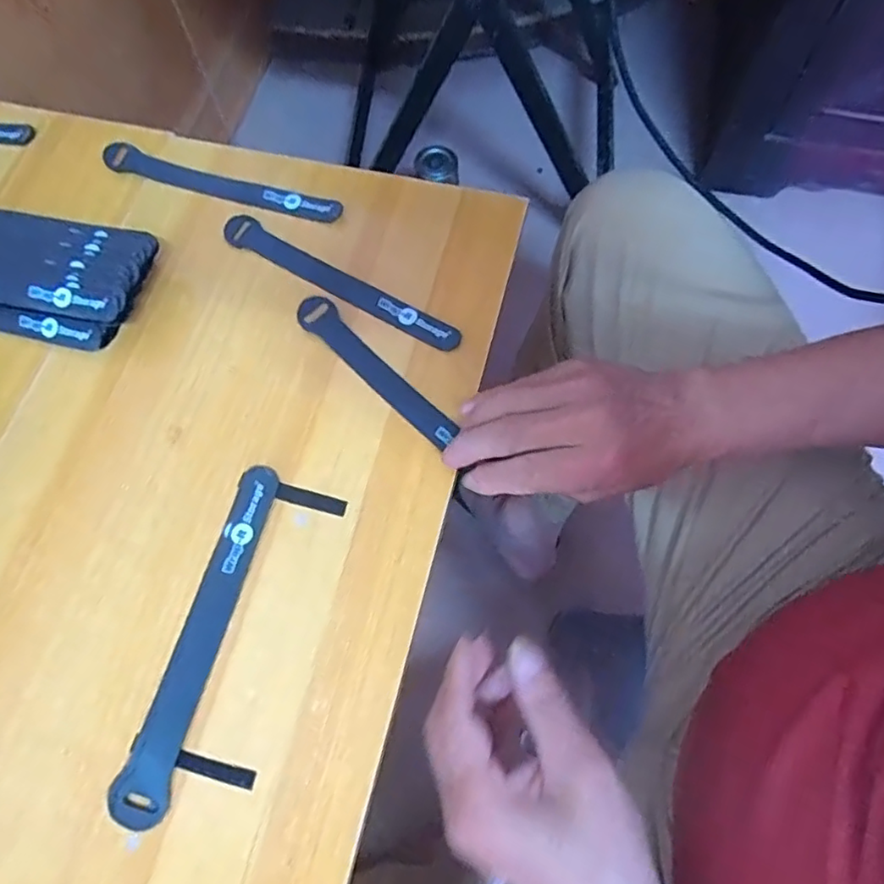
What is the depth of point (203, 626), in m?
0.351
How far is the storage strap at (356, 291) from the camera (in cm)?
43.4
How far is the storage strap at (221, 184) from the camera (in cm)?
46.9
